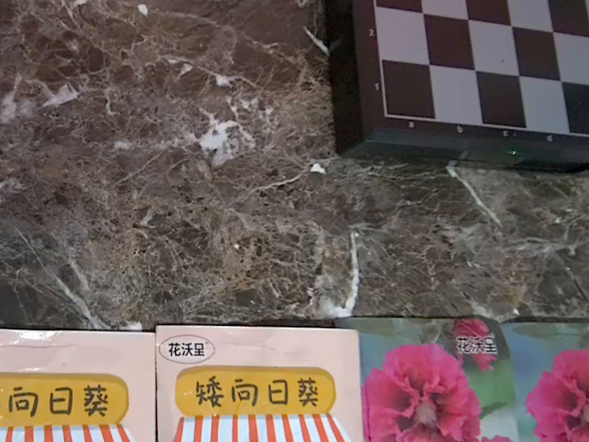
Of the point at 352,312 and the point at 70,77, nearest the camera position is the point at 70,77.
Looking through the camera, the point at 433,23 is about 34 centimetres away.
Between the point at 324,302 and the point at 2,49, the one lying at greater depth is the point at 324,302.
